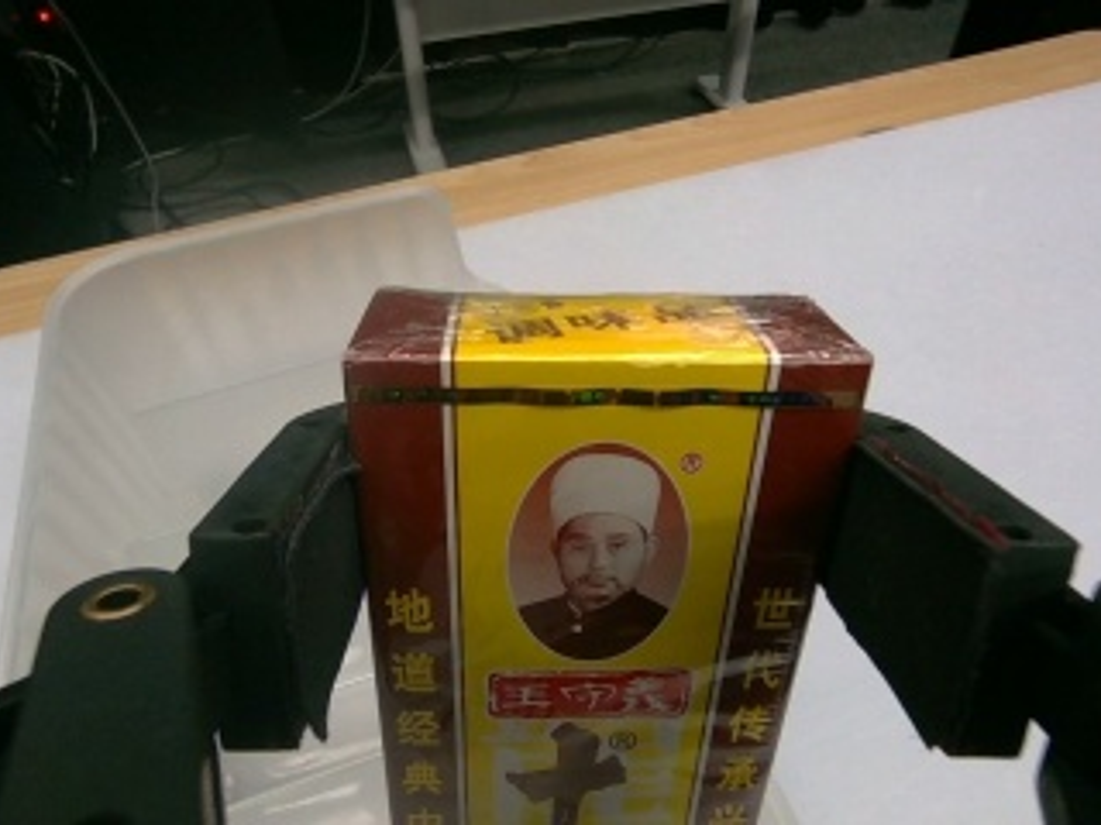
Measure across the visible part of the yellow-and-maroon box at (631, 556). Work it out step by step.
True size ~ 5.2 cm
Edges: (369, 556), (817, 556)
Size in pixels = 817 - 369 = 448 px
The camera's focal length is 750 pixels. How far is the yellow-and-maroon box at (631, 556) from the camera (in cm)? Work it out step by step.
Distance from the camera = focal length * true size / size in pixels = 750 * 5.2 / 448 = 8.7 cm
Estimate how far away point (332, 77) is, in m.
1.621
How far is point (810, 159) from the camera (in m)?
0.414
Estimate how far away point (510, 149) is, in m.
1.593
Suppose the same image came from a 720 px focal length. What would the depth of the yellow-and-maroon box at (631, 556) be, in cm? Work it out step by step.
Distance from the camera = focal length * true size / size in pixels = 720 * 5.2 / 448 = 8.4 cm
